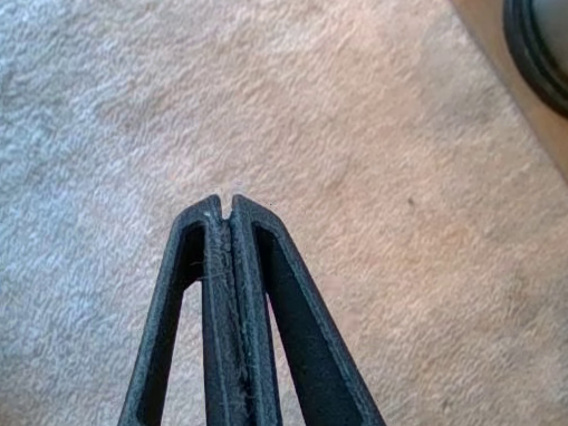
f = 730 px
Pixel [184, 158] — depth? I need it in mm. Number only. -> 707
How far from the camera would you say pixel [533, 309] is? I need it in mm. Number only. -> 743
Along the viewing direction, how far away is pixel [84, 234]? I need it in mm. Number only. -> 673
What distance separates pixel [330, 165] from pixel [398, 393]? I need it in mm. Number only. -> 226
